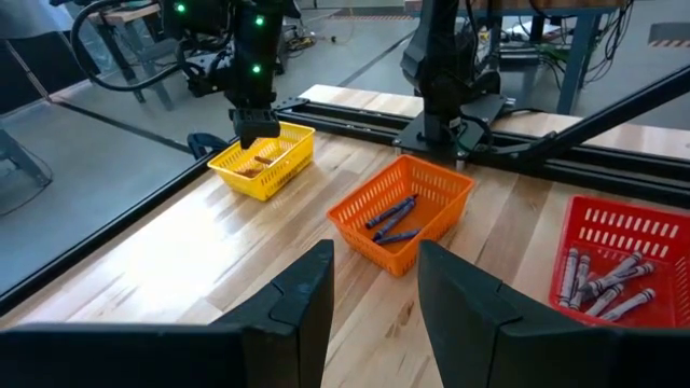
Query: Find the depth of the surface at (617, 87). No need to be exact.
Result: 2.12 m
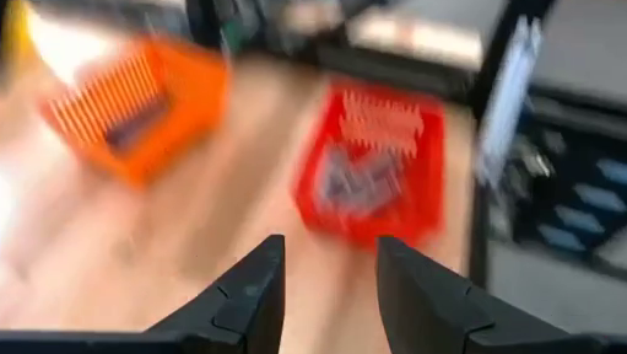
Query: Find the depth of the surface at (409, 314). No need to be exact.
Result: 0.08 m
